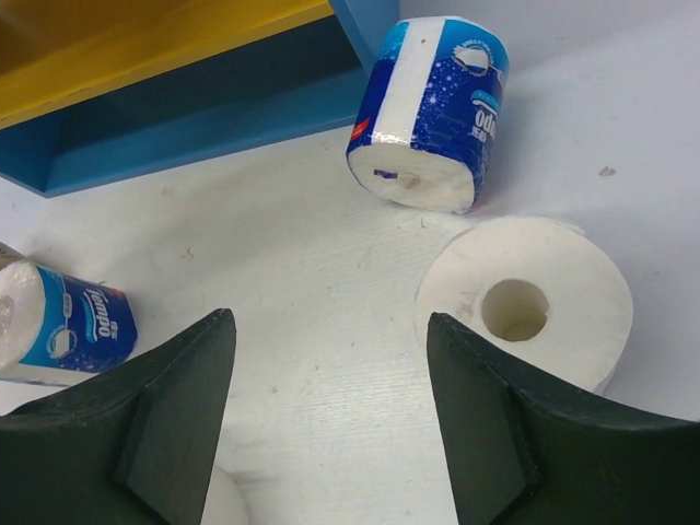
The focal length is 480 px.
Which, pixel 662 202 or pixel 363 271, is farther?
pixel 363 271

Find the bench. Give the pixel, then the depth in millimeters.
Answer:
[316, 252], 444 millimeters

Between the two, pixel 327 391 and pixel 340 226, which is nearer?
pixel 327 391

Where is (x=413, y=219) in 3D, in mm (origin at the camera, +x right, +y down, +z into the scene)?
(55, -38, 416)

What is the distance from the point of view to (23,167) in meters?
0.610

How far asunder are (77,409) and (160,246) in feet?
1.604

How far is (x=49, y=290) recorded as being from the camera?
41.8 centimetres

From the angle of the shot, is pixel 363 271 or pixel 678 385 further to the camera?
pixel 363 271

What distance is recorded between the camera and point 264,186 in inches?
19.54

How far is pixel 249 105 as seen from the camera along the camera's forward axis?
53.2 cm

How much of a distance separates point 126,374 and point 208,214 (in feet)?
1.456

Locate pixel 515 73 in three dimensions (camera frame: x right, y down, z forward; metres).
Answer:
(0.148, -0.168, 0.425)

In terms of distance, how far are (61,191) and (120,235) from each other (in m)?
0.148

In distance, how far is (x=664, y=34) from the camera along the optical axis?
1.258 ft

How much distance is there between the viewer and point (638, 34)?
392 mm

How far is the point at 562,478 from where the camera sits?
0.206 ft

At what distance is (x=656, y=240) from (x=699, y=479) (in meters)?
0.348

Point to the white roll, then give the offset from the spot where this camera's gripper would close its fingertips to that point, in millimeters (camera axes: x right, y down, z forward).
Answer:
(525, 301), offset (110, 5, 134)

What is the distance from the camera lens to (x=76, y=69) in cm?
44.8
